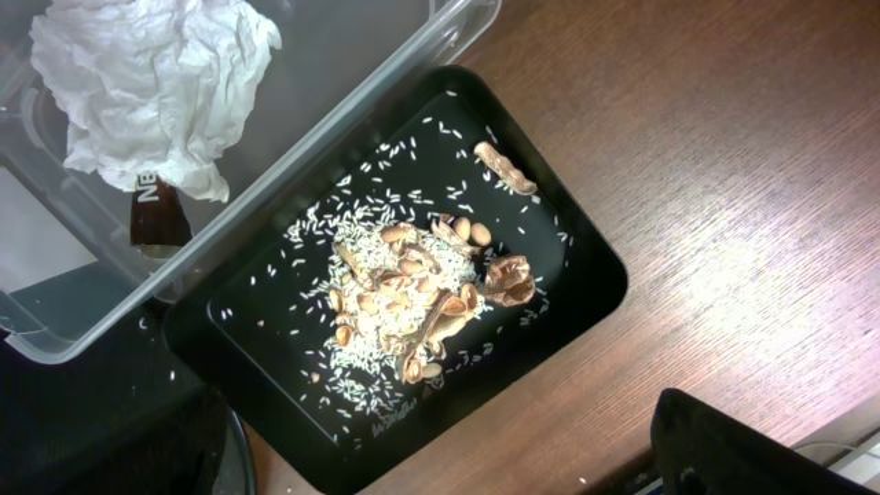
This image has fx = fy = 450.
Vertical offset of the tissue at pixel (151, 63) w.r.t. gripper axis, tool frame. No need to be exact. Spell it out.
up: sixty-one millimetres

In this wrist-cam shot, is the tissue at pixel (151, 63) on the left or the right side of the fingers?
left

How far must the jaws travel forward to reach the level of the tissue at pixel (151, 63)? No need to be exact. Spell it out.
one hundred eighty-six millimetres

